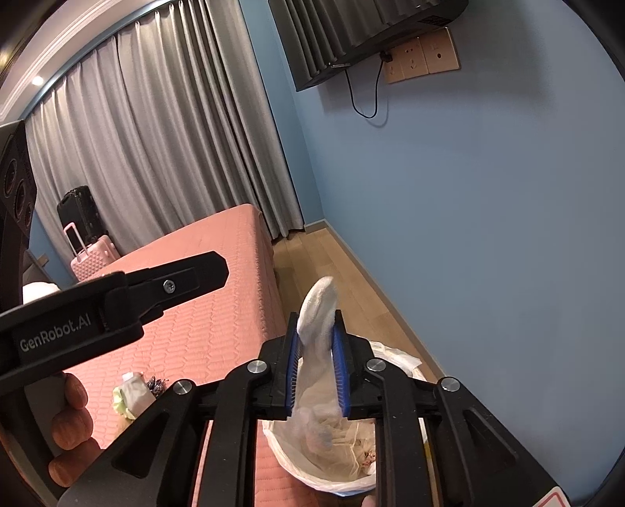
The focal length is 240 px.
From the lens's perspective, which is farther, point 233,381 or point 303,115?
point 303,115

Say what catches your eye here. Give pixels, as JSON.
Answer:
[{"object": "bin", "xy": [398, 358]}]

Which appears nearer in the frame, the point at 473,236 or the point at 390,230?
the point at 473,236

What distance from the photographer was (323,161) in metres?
1.410

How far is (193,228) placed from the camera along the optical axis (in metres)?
1.284

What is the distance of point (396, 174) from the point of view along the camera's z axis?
26.78 inches

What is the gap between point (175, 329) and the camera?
1.855 feet

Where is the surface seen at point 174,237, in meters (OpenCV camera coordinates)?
(-0.815, -0.133, 1.264)

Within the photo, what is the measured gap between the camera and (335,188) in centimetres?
139.1

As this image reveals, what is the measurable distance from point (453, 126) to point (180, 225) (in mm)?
1937

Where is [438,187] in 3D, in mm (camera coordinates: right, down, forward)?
(312, -178, 513)

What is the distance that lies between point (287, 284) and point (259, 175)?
2.830 feet

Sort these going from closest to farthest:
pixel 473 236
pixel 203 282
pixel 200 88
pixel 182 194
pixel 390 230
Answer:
pixel 203 282 → pixel 473 236 → pixel 390 230 → pixel 200 88 → pixel 182 194

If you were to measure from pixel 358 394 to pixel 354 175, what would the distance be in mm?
1046

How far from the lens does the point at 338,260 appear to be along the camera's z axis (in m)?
1.611

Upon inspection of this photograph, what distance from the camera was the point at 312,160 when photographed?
1.677 metres

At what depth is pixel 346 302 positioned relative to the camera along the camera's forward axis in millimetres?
1269

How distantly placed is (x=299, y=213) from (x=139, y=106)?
1.663 m
